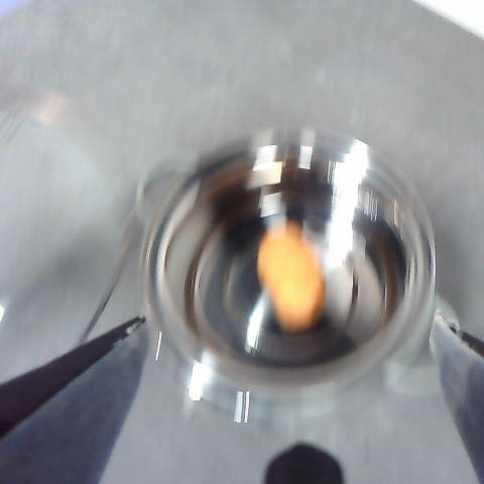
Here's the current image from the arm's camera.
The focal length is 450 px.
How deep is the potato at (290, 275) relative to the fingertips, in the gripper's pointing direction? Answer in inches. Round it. Approx. 11in.
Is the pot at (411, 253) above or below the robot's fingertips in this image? Above.
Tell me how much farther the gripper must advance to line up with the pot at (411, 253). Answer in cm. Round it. Approx. 23cm.
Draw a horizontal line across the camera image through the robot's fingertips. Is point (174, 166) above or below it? Above.
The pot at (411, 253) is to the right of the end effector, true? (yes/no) Yes.
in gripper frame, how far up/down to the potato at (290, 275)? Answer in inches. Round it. Down by 5in.
